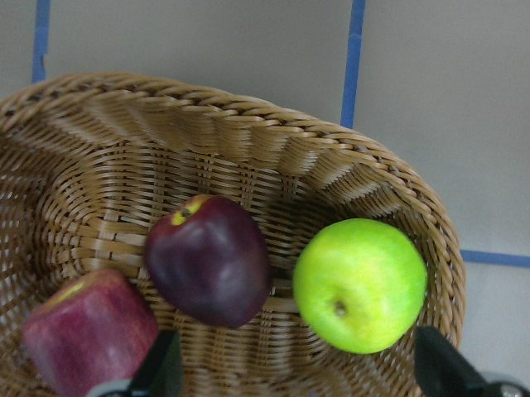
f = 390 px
Give the along-axis distance from the fingertip plane to the green apple.
6.9 centimetres
Where's the green apple relative to the claw, left or right?
right
